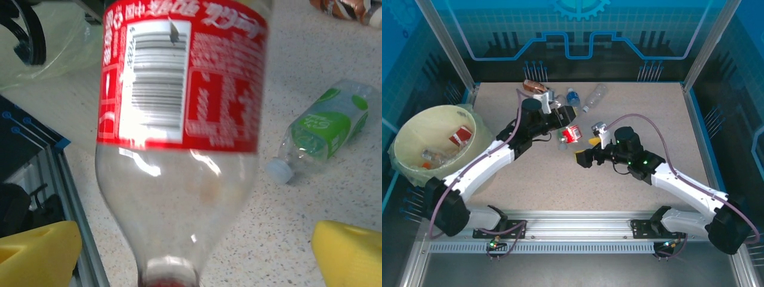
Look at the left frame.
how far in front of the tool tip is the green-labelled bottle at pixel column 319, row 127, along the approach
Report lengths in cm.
That'd be 18.9 centimeters.
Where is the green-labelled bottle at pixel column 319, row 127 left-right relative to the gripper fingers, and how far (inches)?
Roughly 5.9 inches right for the green-labelled bottle at pixel column 319, row 127.
